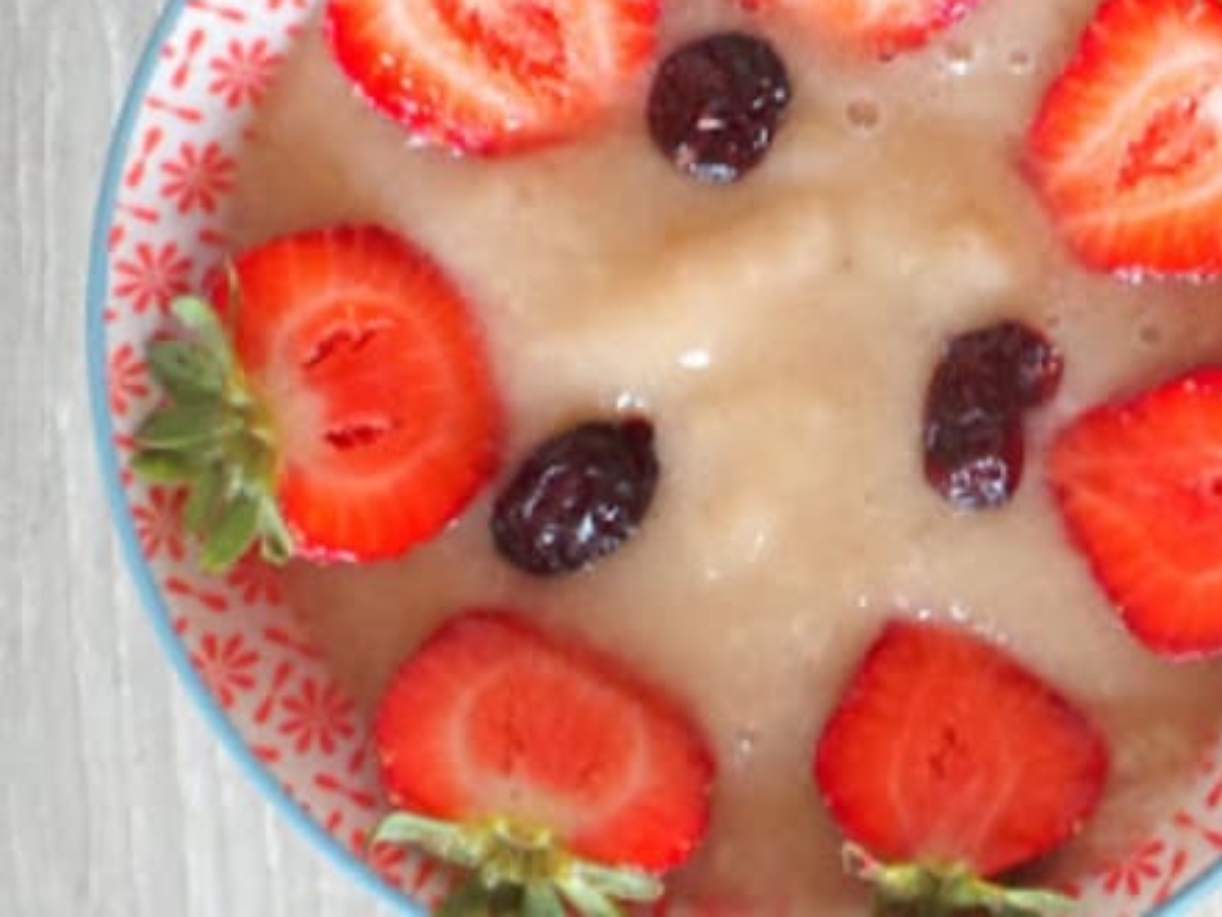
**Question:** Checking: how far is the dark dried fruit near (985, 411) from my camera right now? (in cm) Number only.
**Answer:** 37.0

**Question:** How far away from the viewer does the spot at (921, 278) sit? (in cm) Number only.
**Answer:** 37.8

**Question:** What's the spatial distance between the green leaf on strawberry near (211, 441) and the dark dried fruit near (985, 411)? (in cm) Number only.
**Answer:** 7.3

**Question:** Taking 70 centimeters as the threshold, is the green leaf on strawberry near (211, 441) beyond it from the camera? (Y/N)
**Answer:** N

